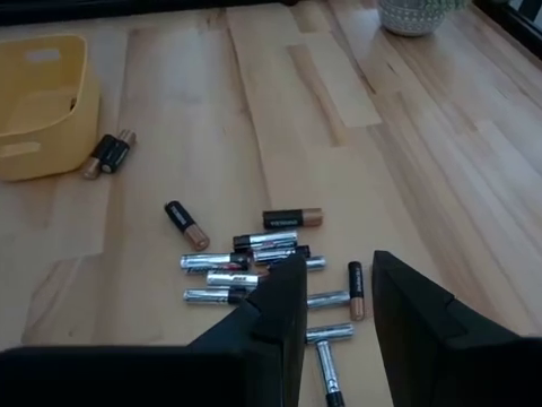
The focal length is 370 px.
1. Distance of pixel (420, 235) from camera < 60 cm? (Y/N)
Y
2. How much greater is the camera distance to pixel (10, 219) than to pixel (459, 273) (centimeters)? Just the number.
4.8
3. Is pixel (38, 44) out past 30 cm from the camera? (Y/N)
Y
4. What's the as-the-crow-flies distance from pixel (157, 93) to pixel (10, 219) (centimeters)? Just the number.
19.4
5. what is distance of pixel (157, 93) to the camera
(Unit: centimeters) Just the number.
42.3
